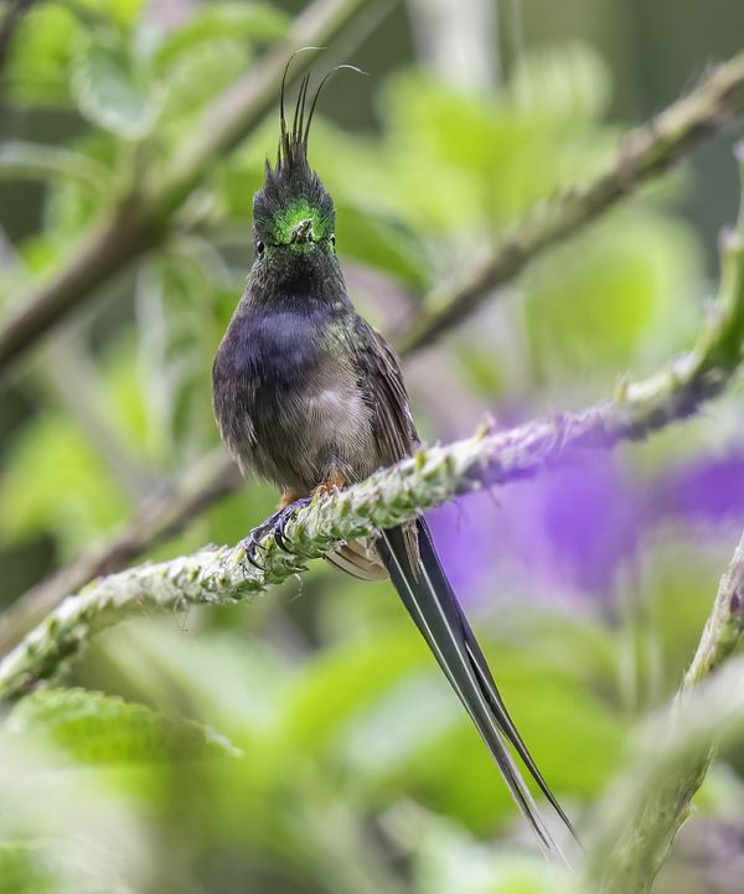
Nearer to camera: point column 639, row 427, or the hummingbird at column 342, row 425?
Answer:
Point column 639, row 427
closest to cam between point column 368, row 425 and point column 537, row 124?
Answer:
Point column 368, row 425
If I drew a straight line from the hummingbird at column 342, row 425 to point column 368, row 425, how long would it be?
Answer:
0.4 centimeters
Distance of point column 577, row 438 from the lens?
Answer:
18.9 centimeters
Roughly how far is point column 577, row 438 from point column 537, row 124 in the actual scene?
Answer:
21.9 centimeters
